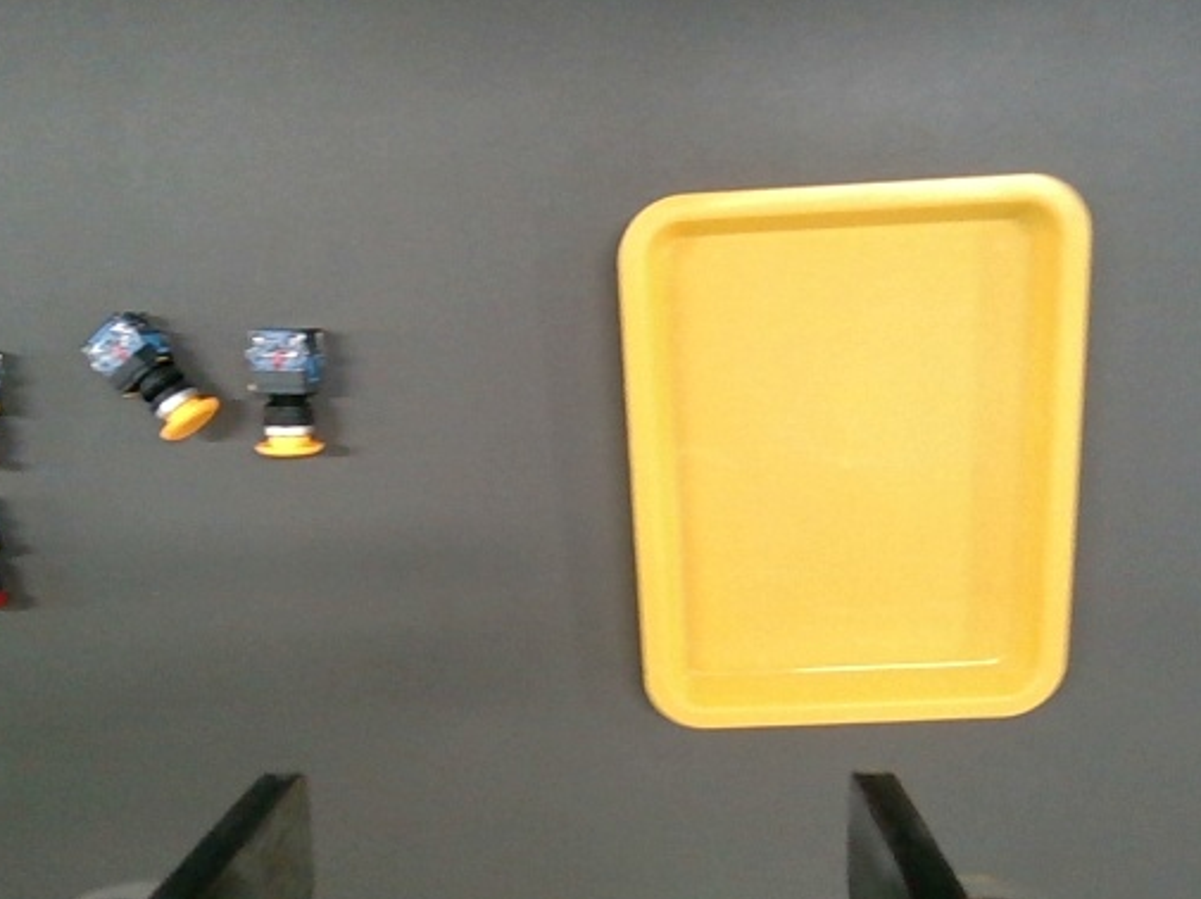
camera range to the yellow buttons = 0.565 m
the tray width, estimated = 0.272 m
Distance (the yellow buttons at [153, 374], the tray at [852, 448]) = 0.436 m
